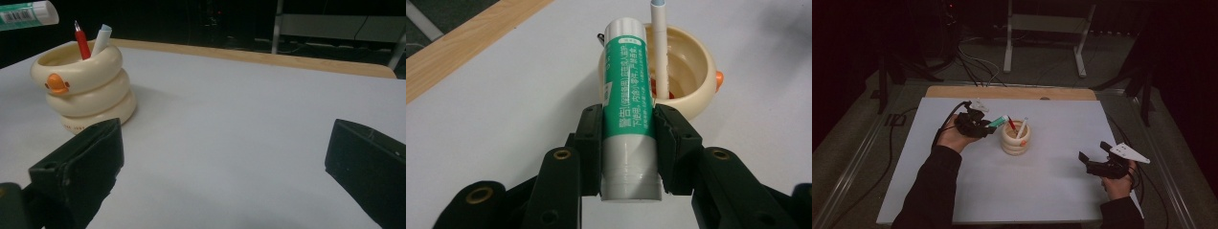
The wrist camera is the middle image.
(1) How wide should I open the fingers to get around the glue stick located at x=628, y=100?
Solution: 23 mm
(2) The glue stick located at x=628, y=100 to the white pen located at x=658, y=46, how far?
Solution: 107 mm
(3) From where this photo was taken, how far away is the white pen located at x=658, y=46?
Solution: 183 mm
(4) Along the viewing direction, how far away is the glue stick located at x=628, y=100?
Solution: 97 mm
